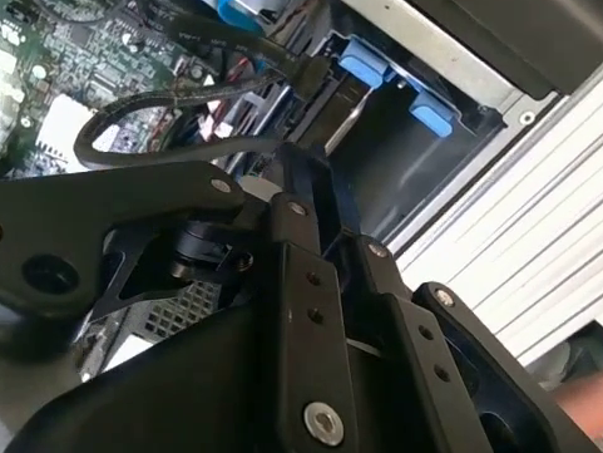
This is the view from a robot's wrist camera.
1. Depth of the point at <360, 264> from the viewer?
It's about 12.1 cm away.
2. Which is more close to camera, the point at <406, 156> or the point at <204, 30>?
The point at <204, 30>, by the look of it.
3. Tell me if the point at <464, 441> is farther away than the point at <548, 70>. Write 1 for yes and 0 for no.
0
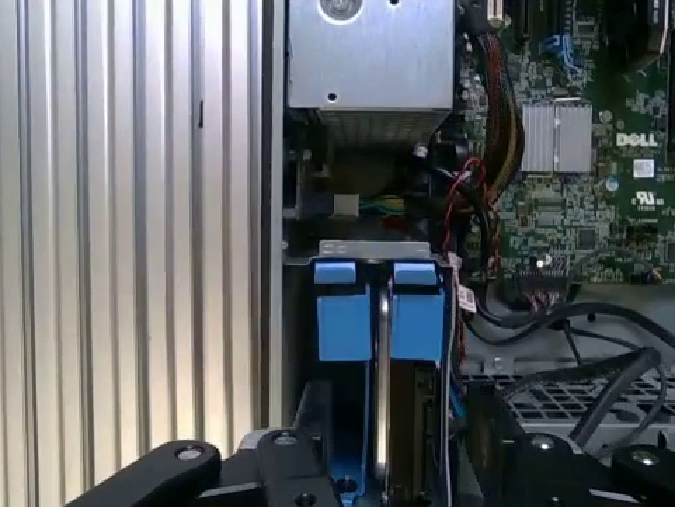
4. Depth of the point at <143, 52> from the viewer?
It's about 37.1 cm away.
5. Which is more close to camera, the point at <4, 177> or the point at <264, 124>?
The point at <264, 124>, by the look of it.
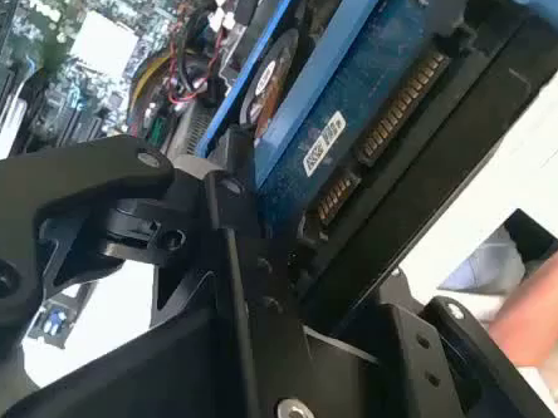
6. Depth of the point at <290, 337> from the viewer?
It's about 7.8 cm away.
7. Which is more close to camera, the point at <209, 396> or the point at <316, 311>?
The point at <209, 396>, by the look of it.
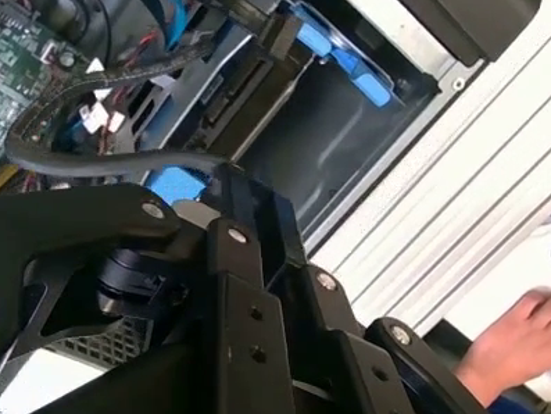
8. Depth of the point at <518, 50> from the viewer?
It's about 40.0 cm away.
9. Which is more close to camera, the point at <379, 193> or the point at <45, 43>?
The point at <45, 43>, by the look of it.
